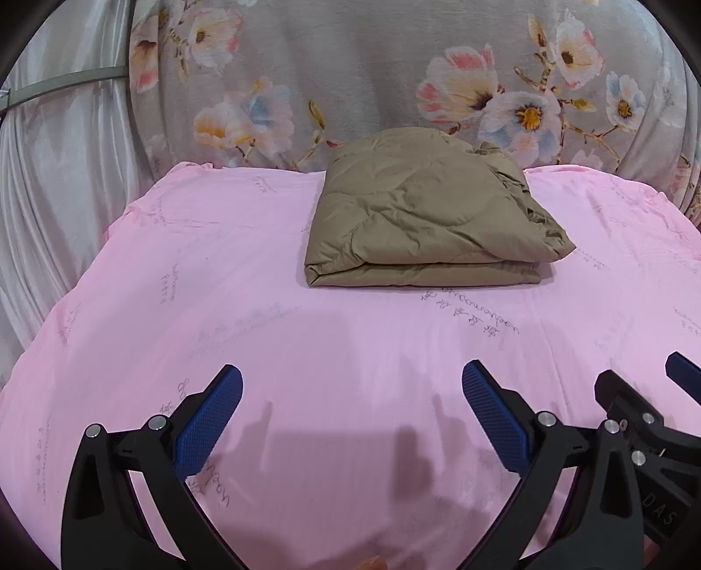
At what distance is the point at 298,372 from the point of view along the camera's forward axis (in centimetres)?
18.1

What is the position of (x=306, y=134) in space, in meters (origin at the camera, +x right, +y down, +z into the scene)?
(-0.096, -0.327, 0.517)

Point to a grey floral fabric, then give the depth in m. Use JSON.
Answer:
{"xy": [373, 75], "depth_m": 0.403}

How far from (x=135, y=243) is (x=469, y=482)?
53.7 cm

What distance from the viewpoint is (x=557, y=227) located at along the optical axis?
0.209 m

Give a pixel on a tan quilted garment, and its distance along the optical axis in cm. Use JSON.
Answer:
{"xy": [425, 215], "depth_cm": 22.1}

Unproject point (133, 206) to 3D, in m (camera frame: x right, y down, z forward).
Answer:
(-0.455, -0.164, 0.411)

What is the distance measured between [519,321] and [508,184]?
15.5cm

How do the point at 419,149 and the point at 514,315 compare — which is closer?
the point at 514,315

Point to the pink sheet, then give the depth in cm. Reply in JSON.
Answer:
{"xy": [263, 316], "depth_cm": 23.3}

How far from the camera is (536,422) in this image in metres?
0.061

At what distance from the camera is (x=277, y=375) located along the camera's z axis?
0.179m

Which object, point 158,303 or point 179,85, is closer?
point 158,303

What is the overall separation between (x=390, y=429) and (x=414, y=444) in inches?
0.67

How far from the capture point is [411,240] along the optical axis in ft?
0.725

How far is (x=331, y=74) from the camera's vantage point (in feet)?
1.342

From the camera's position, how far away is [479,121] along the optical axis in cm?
43.9

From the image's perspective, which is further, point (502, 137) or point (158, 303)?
point (502, 137)

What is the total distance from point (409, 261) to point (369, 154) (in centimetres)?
17.5

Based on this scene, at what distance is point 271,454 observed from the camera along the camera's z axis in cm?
13.0
